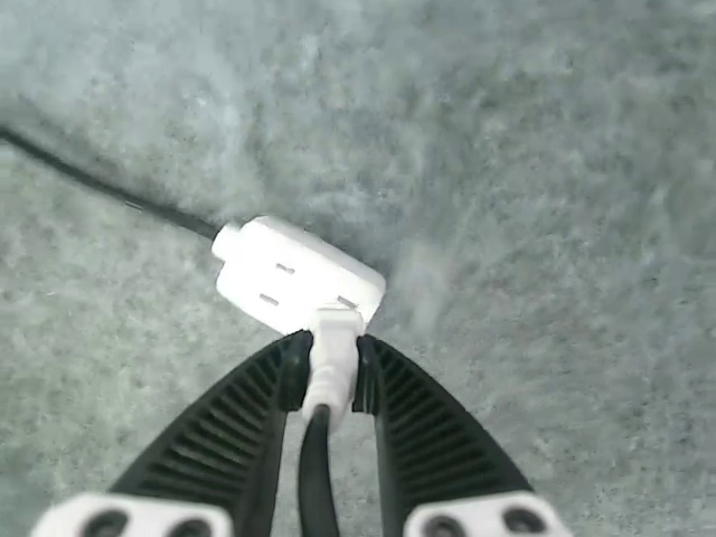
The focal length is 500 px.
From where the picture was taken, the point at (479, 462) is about 8.6cm away.
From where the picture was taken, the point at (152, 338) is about 19.1cm away.
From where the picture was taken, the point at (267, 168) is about 17.2cm away.
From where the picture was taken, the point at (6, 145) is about 17.7cm away.
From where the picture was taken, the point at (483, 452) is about 8.8cm away.
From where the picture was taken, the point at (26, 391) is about 20.1cm away.
